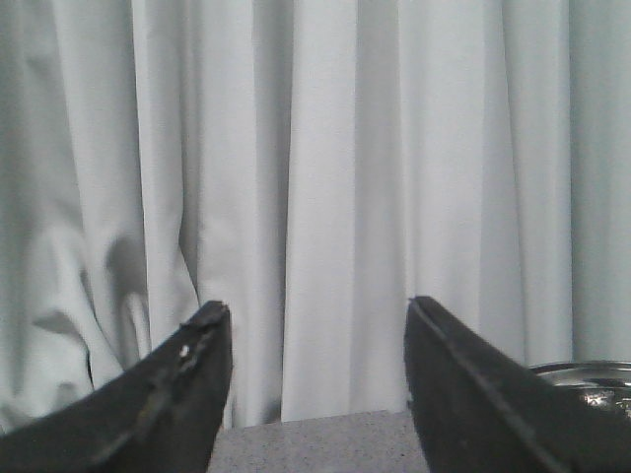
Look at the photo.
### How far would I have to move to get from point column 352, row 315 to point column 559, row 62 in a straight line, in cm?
approx. 40.1 centimeters

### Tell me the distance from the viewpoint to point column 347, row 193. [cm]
approx. 59.5 centimeters

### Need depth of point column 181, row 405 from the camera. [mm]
approx. 78 millimeters

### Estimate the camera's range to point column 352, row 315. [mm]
approx. 614 millimeters

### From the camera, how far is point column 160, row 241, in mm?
approx. 575 millimeters

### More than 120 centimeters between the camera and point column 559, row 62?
no

